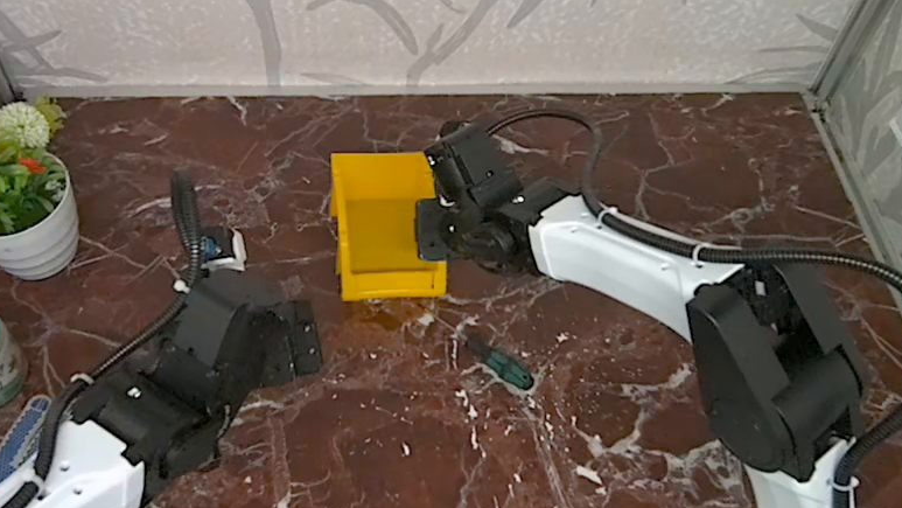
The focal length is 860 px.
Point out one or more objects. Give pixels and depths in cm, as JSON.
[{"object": "green black screwdriver", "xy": [512, 366], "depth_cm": 94.3}]
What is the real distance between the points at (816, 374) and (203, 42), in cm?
90.0
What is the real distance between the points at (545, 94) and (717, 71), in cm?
26.1
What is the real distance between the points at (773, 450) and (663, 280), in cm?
12.5
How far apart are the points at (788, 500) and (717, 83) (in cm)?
81.2
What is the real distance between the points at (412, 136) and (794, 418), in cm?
71.1
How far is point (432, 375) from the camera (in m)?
0.960
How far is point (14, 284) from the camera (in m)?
1.032
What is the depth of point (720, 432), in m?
0.584
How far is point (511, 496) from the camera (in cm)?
87.3
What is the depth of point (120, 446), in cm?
55.4
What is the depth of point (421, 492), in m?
0.879
